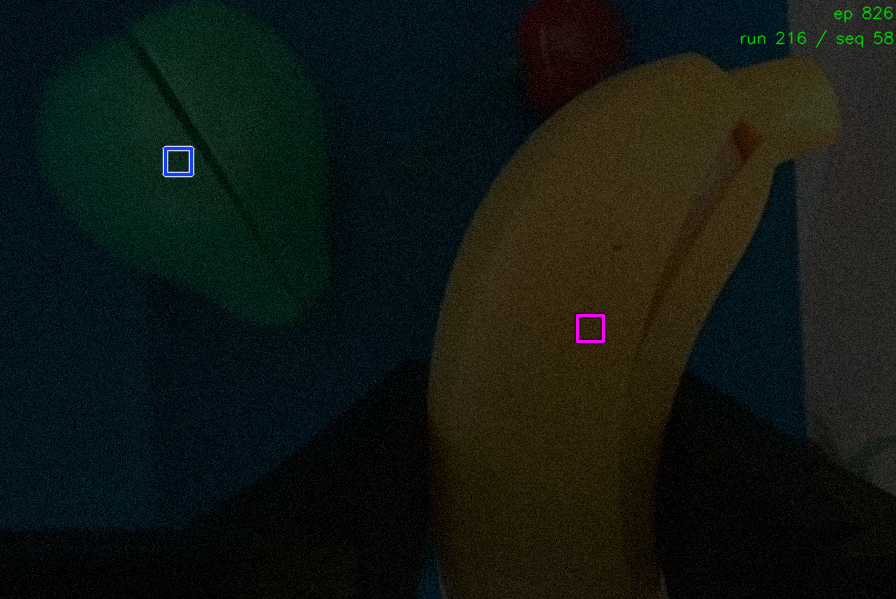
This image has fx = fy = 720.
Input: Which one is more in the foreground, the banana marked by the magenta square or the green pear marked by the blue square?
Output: the banana
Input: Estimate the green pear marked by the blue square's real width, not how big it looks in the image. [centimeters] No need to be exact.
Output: 5 cm
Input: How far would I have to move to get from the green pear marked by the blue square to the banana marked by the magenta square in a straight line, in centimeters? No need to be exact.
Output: 7 cm
